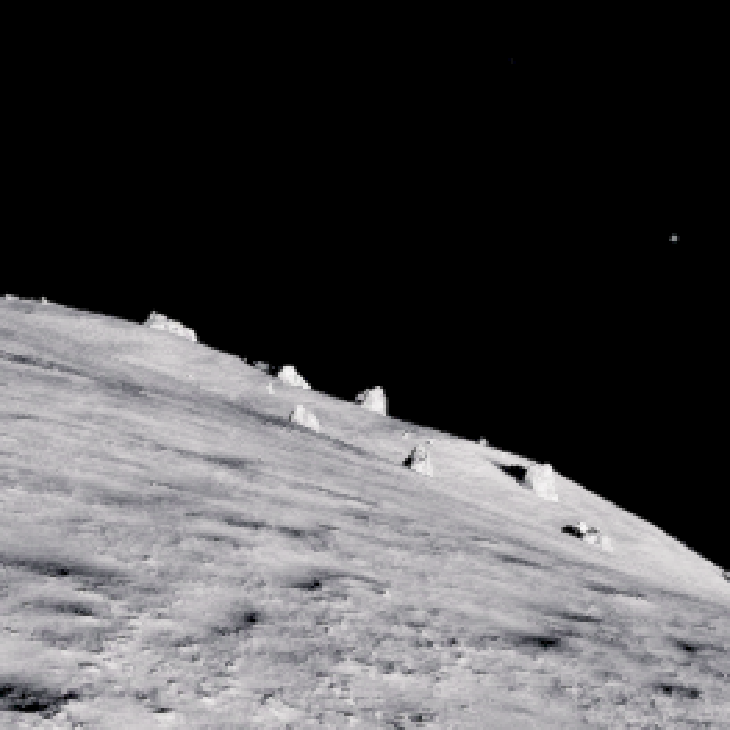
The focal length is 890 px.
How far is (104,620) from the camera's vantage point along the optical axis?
18.2 ft

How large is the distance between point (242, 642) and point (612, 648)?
14.9 feet

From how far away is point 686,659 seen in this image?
9.62 m

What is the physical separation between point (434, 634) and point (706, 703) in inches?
95.5

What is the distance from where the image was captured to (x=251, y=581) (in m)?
7.35

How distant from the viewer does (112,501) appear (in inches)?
336

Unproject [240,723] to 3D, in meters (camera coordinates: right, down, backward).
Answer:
(-0.69, 1.92, -4.81)

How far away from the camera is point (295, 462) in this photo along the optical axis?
48.9 feet

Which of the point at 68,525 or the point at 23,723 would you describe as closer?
the point at 23,723

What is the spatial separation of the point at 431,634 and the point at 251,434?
10.1 meters

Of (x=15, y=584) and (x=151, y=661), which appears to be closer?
(x=151, y=661)

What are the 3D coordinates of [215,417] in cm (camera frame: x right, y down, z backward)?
(-313, 107, -1799)

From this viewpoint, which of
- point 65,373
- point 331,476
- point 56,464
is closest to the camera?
point 56,464

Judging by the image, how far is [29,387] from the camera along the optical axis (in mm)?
13374

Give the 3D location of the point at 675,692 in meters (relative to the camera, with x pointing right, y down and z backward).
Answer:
(2.61, 2.80, -8.01)

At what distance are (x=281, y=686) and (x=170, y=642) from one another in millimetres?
746

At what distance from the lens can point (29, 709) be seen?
421cm

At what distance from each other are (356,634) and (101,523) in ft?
8.03

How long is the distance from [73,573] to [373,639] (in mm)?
2307

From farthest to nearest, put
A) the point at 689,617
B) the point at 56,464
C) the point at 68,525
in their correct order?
the point at 689,617, the point at 56,464, the point at 68,525

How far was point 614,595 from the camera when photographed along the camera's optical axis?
12197 millimetres

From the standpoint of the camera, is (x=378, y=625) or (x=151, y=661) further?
(x=378, y=625)

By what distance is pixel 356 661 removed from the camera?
6300mm
